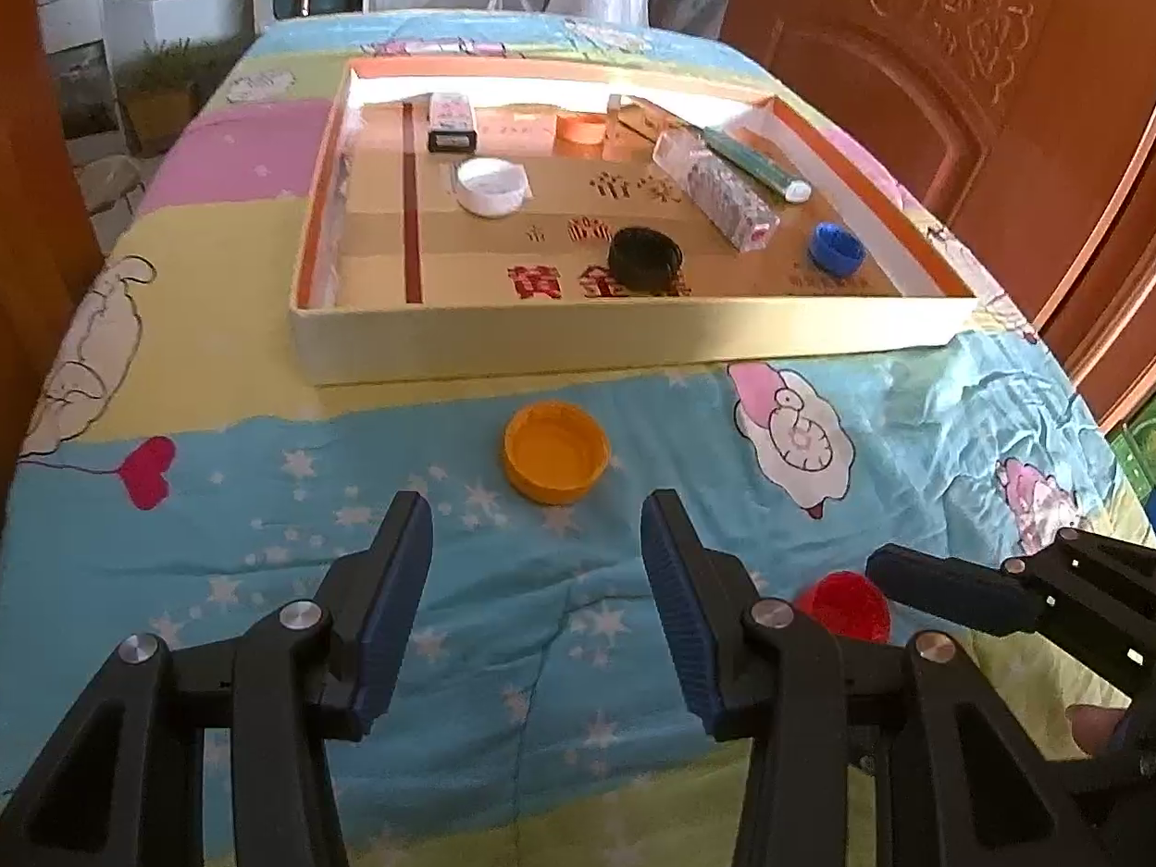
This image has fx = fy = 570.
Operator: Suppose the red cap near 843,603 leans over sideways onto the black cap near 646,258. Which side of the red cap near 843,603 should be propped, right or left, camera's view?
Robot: left
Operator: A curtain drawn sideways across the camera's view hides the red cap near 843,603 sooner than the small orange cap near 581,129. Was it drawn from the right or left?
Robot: right
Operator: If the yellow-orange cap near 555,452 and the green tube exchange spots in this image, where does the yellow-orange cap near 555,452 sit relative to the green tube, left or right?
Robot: right
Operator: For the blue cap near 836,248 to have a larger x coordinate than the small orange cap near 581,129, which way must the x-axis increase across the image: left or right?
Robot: right
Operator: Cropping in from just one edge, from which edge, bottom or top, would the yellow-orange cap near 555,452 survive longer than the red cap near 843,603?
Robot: bottom
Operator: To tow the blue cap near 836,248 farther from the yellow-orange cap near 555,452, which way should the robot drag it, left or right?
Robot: right
